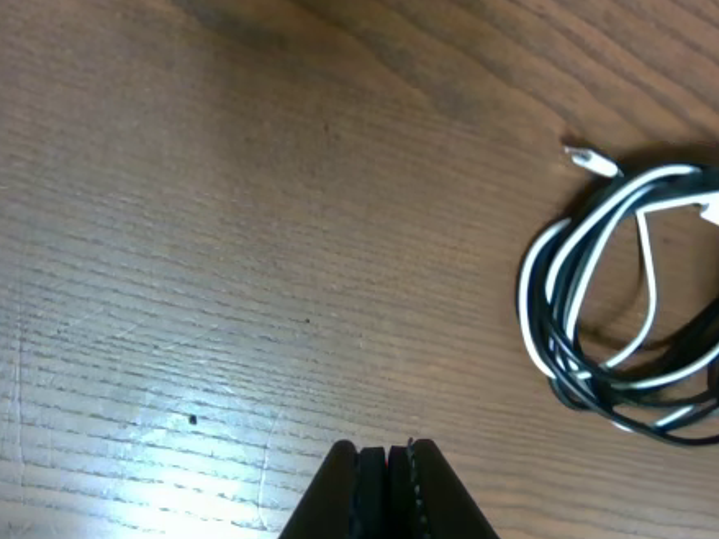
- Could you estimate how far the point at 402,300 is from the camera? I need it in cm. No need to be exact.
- ~21 centimetres
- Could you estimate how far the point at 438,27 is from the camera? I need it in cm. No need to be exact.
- ~19 centimetres
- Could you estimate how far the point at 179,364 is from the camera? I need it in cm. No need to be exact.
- ~19 centimetres
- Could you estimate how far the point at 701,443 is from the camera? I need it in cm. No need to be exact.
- ~26 centimetres
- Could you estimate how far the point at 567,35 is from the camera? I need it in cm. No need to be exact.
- ~20 centimetres
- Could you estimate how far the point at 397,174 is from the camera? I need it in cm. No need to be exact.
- ~20 centimetres
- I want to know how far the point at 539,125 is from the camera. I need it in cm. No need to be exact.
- ~21 centimetres
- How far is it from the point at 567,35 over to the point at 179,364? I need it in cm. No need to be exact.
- ~19 centimetres
